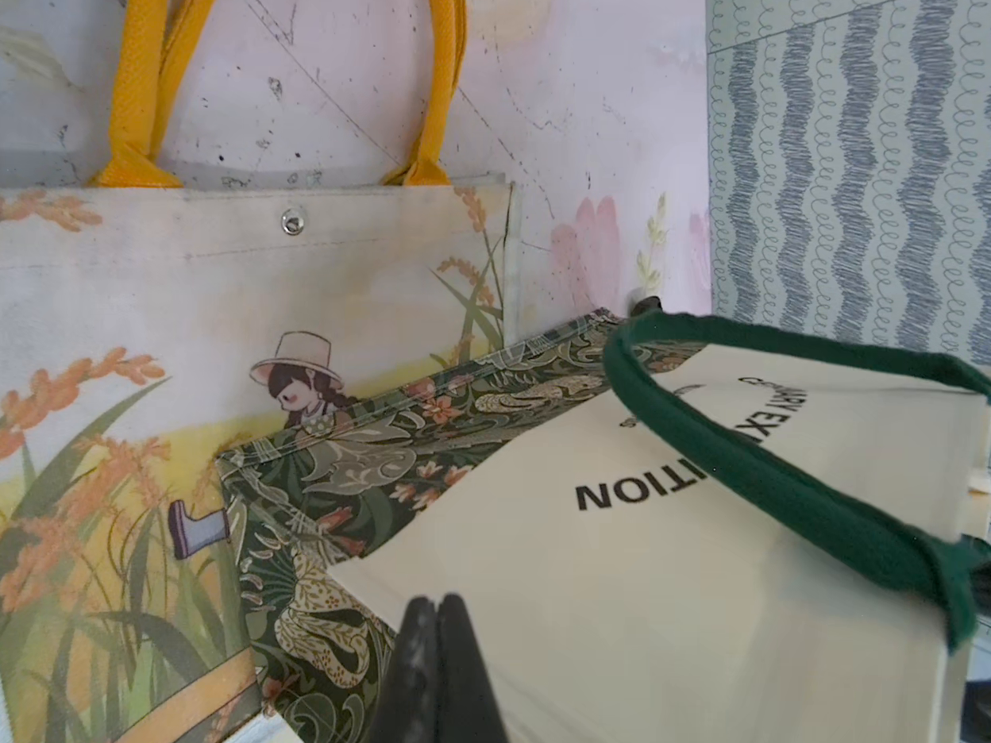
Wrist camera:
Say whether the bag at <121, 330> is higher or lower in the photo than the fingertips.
Higher.

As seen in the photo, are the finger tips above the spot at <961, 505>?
No.

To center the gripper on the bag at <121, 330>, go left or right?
Left.

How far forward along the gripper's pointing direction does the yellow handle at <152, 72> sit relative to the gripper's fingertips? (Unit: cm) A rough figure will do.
16 centimeters.

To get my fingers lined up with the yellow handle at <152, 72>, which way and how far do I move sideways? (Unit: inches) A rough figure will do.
Left by 4 inches.

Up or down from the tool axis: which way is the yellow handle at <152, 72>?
Up.

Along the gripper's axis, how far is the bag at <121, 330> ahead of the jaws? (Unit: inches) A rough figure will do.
5 inches.

